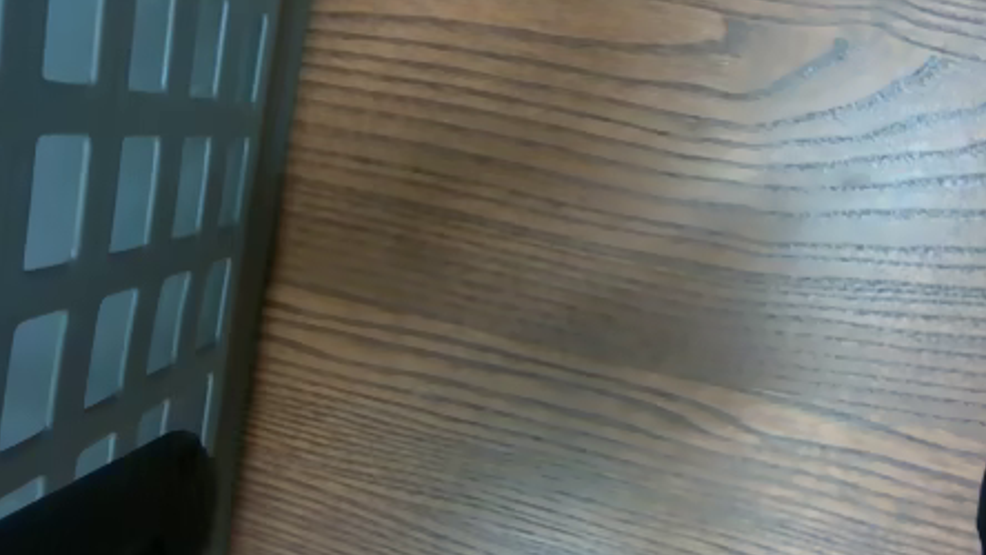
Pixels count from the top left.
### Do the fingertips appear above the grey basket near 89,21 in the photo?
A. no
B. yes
A

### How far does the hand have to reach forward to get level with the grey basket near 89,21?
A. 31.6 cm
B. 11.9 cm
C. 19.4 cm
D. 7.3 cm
D

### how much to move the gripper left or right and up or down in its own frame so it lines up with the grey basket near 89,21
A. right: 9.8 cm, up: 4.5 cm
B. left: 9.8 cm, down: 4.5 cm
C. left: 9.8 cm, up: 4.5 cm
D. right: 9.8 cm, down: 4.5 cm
C

